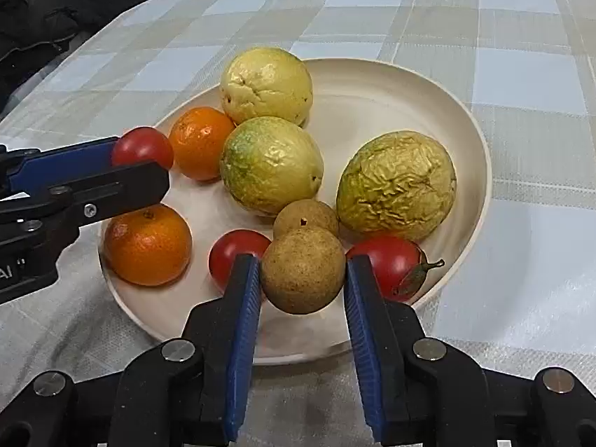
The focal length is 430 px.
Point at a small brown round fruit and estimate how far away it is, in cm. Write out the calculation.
Location: (305, 263)
Edges: (303, 227), (303, 314)
Size in pixels = 314 - 227 = 87 px
Physical size: about 2.4 cm
Distance from the camera = focal length * physical size / size in pixels = 430 * 2.4 / 87 = 11.9 cm
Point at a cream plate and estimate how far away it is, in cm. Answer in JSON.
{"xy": [363, 99], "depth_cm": 25.9}
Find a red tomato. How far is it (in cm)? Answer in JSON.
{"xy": [146, 143], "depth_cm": 18.0}
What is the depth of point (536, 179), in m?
0.196
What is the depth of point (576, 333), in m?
0.136
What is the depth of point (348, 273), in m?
0.114
